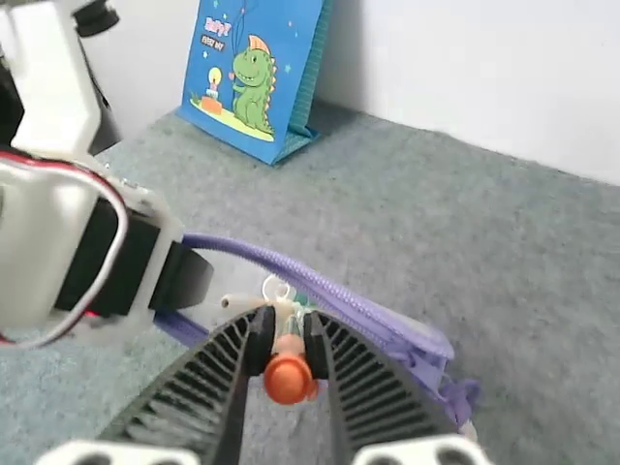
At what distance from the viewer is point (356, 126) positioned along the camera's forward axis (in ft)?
1.78

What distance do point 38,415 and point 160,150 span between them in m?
0.34

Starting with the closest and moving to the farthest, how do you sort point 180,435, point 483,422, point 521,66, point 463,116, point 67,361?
point 180,435 → point 483,422 → point 67,361 → point 521,66 → point 463,116

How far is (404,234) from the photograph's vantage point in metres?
0.41

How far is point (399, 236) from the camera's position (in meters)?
0.41

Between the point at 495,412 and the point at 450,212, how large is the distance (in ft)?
0.63

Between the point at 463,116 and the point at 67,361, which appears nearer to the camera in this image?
the point at 67,361

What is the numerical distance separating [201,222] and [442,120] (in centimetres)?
29.1

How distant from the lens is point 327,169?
49.4 cm

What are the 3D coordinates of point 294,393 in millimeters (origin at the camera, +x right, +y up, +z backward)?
(-7, -42, -115)

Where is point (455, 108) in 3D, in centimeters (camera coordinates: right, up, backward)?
(14.7, 13.5, -47.6)

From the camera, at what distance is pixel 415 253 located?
391 millimetres

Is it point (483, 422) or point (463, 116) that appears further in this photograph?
point (463, 116)

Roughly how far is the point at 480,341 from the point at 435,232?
0.11 meters

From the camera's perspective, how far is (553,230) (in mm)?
387

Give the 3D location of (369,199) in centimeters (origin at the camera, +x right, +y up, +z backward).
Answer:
(5.1, 3.5, -44.9)

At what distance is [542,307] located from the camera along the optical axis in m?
0.34

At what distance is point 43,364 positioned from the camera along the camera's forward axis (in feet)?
1.20

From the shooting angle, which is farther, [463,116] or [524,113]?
[463,116]

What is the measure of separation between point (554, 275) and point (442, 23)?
10.27 inches

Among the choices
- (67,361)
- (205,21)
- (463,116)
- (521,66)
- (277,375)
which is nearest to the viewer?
(277,375)

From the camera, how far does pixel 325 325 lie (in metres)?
0.12

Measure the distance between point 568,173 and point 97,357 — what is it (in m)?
0.46
